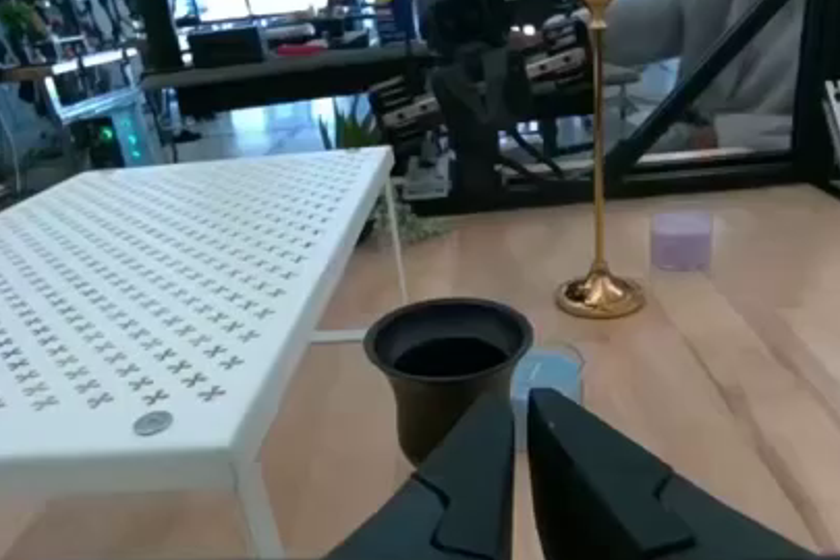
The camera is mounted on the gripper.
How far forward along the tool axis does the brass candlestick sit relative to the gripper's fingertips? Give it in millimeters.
371 millimeters.
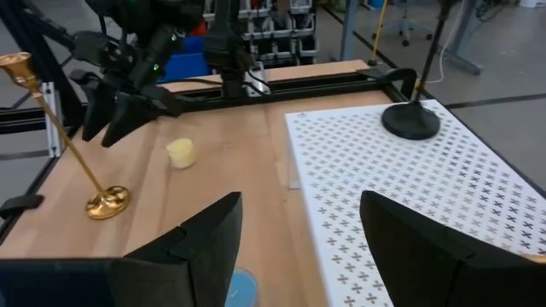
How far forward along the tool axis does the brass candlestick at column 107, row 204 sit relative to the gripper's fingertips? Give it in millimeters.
286 millimeters.
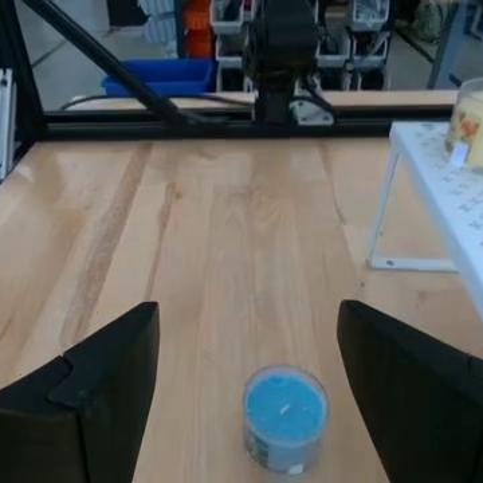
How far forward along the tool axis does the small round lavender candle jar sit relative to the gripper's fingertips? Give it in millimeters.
114 millimeters.
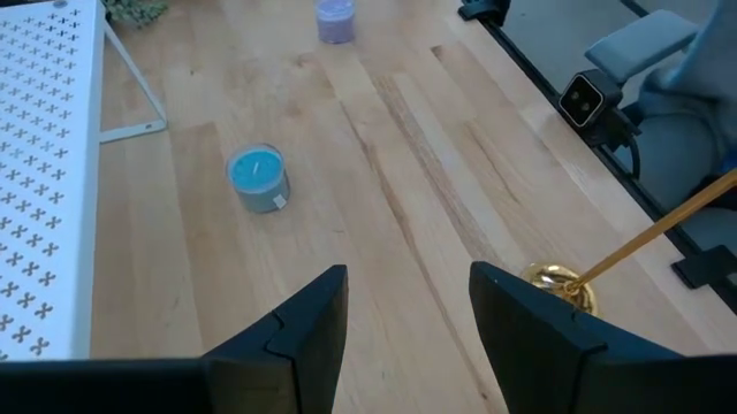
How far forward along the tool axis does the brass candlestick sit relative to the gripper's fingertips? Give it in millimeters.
183 millimeters.
